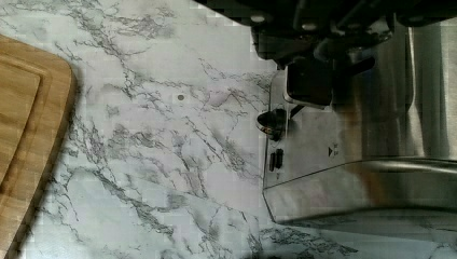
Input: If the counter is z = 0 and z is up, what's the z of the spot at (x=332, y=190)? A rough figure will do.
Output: approx. 5 inches
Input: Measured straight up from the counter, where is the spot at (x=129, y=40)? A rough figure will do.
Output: approx. 0 inches
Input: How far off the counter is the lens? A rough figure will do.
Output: approx. 12 inches
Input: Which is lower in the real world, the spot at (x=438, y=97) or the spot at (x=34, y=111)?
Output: the spot at (x=34, y=111)
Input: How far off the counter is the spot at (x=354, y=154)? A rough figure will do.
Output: approx. 6 inches
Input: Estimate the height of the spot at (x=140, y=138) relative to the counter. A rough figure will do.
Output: approx. 0 inches
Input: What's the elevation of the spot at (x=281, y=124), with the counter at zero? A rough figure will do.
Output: approx. 3 inches
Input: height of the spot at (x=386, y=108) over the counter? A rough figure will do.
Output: approx. 7 inches
